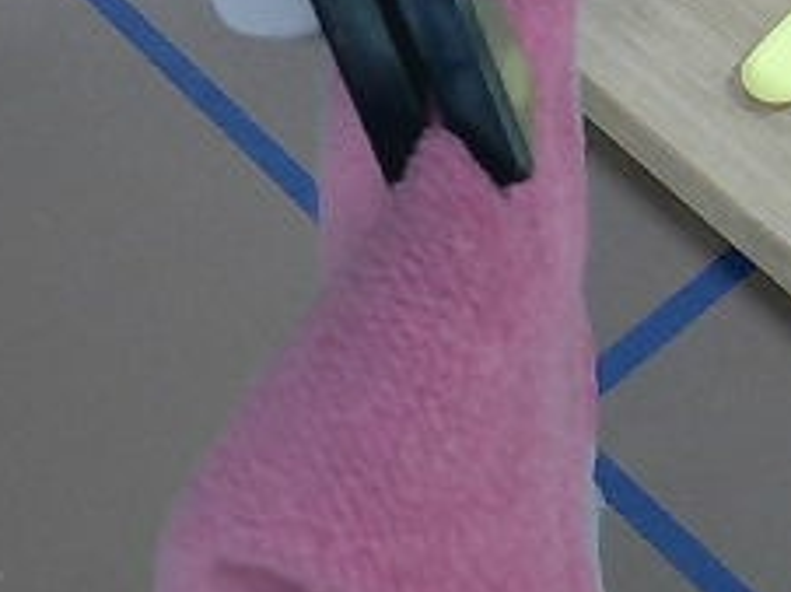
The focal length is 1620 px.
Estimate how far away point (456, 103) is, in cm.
18.3
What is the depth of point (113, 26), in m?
0.556
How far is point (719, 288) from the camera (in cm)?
48.0
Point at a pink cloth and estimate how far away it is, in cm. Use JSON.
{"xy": [393, 488], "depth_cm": 18.0}
